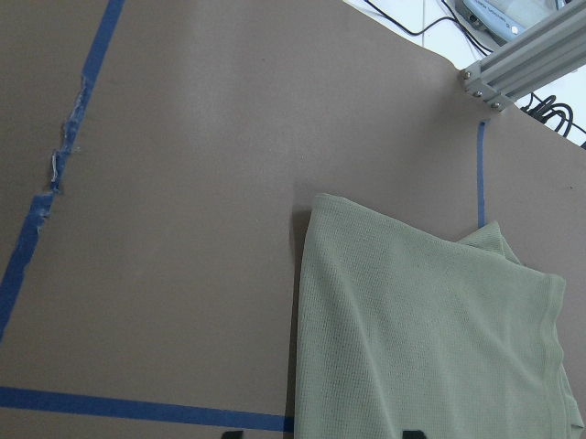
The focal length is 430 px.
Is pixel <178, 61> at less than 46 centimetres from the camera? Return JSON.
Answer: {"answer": true}
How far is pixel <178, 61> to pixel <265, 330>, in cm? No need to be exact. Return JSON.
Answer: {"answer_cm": 21}
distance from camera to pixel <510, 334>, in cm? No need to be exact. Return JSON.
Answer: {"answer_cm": 43}
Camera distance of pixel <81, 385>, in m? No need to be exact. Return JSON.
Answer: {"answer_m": 0.24}
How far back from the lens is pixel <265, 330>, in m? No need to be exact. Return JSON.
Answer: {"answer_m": 0.31}
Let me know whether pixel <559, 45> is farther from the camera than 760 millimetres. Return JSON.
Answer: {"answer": false}
